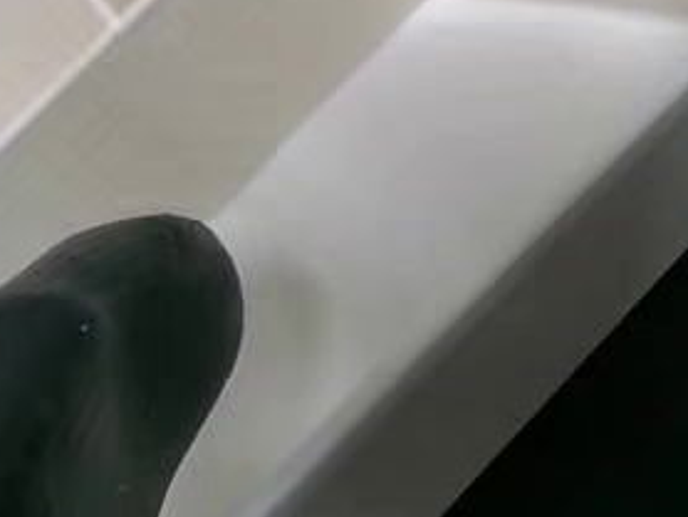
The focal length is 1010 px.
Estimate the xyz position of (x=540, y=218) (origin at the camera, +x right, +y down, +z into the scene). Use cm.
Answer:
(1.8, -0.4, 9.2)

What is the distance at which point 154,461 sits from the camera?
83 millimetres

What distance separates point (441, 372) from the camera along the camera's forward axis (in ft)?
0.305

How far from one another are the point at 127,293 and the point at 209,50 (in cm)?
6.6

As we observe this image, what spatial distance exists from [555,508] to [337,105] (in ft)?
0.213

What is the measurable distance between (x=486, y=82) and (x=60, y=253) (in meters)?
0.069

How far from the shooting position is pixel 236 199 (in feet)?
0.472

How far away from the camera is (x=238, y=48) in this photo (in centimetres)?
13.8

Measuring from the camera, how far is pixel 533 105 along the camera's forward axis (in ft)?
0.426

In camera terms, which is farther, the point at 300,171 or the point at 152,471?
the point at 300,171

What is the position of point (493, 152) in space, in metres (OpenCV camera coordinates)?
(0.019, -0.014, 0.129)

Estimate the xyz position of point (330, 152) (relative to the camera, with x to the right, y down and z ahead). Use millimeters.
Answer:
(-2, -15, 141)

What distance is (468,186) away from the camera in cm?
12.8

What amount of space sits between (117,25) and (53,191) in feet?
0.077

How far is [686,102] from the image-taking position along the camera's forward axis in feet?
0.298

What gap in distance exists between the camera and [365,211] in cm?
13.4

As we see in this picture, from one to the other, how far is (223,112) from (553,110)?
46 mm

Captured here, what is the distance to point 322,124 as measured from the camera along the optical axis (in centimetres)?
14.4

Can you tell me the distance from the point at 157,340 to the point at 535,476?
0.050m

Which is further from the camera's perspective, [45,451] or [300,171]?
[300,171]
